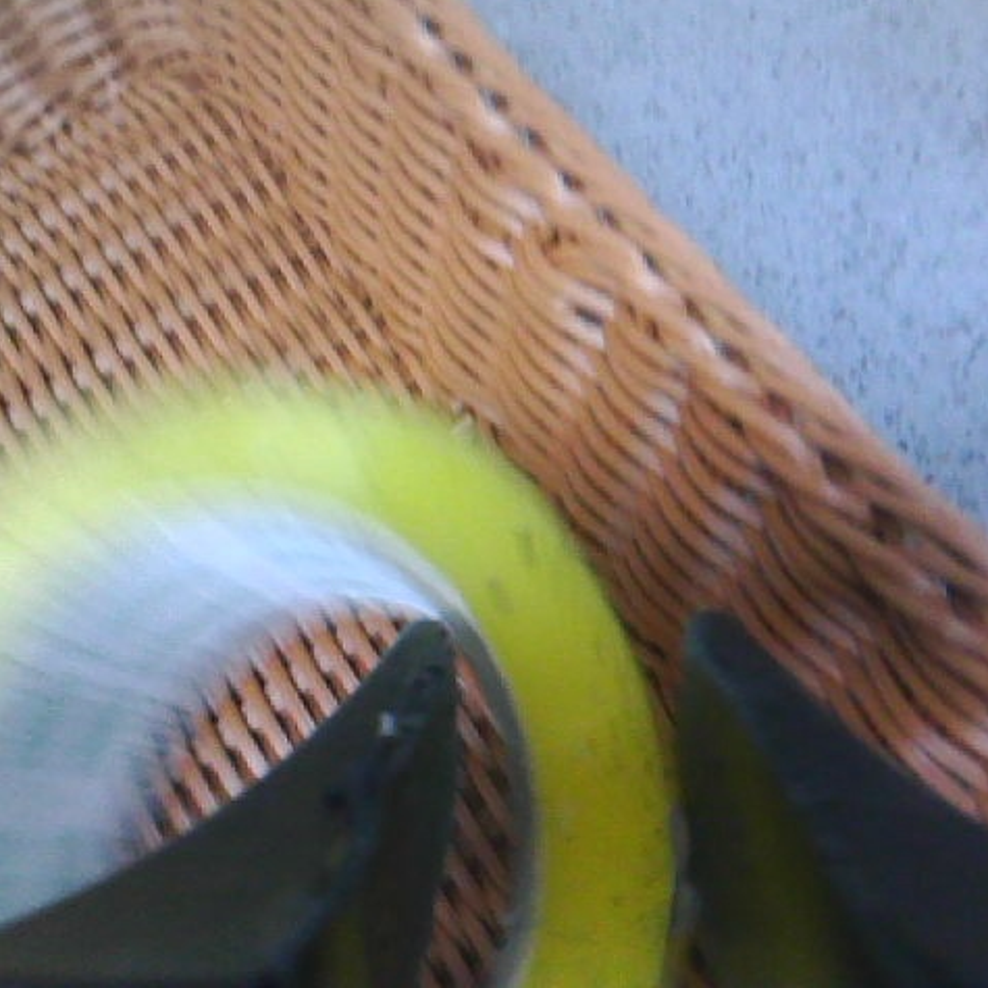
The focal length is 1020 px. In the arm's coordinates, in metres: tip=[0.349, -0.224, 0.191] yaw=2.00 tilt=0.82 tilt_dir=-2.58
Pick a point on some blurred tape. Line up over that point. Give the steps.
Blurred tape: pixel (543, 585)
Spot straight below the gripper: (567, 748)
Offset right in the picture ≈ -0.003 m
Offset up in the picture ≈ 0.019 m
Picture right, in the arm's axes = (cos(yaw), sin(yaw)) = (cos(2.00), sin(2.00)) = (-0.416, 0.909)
Picture up, in the arm's axes = (-sin(yaw), cos(yaw)) = (-0.909, -0.416)
Move = offset right · picture right + offset up · picture up = -0.003 · (-0.416, 0.909) + 0.019 · (-0.909, -0.416) = (-0.016, -0.011) m
New position = tip + move = (0.349, -0.224) + (-0.016, -0.011) = (0.333, -0.235) m
Length of the move = √((-0.016)² + (-0.011)²) = 0.019 m
Lined up before the move (within 0.02 m)? 0.019 < 0.02, so yes
